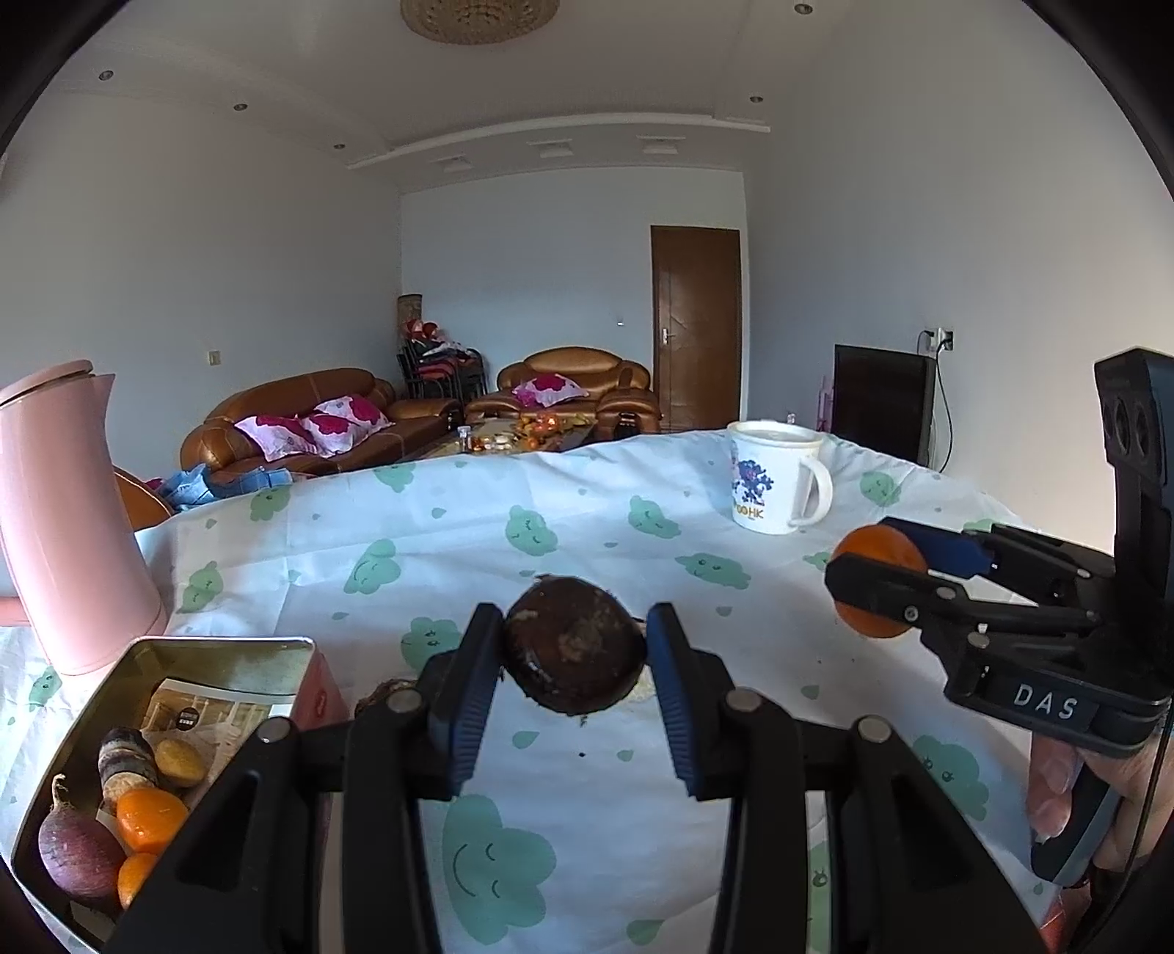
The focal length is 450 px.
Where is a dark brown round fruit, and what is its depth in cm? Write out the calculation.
Pixel: (572, 643)
Endpoints: (525, 593), (617, 701)
Size in pixels = √((617 - 525)² + (701 - 593)²) = 142 px
Actual size ≈ 3.7 cm
Distance from the camera = focal length · actual size / size in pixels = 450 · 3.7 / 142 = 11.7 cm
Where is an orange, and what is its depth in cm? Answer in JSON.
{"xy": [874, 541], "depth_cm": 14.6}
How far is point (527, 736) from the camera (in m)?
0.199
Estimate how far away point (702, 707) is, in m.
0.077
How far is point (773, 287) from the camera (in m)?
3.150
